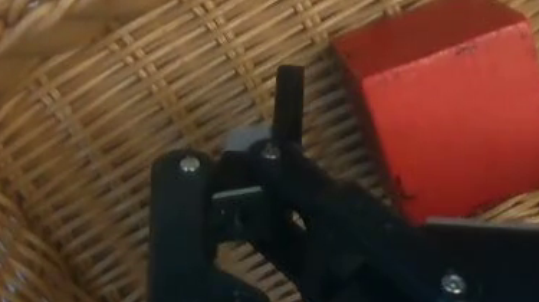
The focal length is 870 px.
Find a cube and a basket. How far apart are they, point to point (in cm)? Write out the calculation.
Cube: pixel (452, 98), depth ≈ 24.5 cm
Basket: pixel (76, 3), depth ≈ 22.2 cm
Gap across the image ≈ 10.0 cm
Depth gap = 24.5 - 22.2 = 2.3 cm
Distance = √(gap across the image² + depth gap²) = √(10.0² + 2.3²) = 10.3 cm
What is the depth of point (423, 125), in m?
0.247
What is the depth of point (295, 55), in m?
0.288
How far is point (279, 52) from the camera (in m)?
0.287
